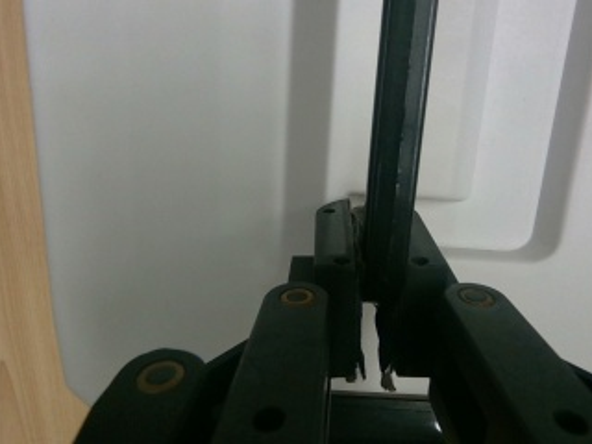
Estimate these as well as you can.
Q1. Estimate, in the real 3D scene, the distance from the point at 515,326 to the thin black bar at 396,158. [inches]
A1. ~1.4 in

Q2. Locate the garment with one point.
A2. I don't see the garment anywhere in the frame.

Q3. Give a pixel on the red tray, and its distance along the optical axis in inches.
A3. I can't find the red tray in this picture.

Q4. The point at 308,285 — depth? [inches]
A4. About 3.0 in from the camera.

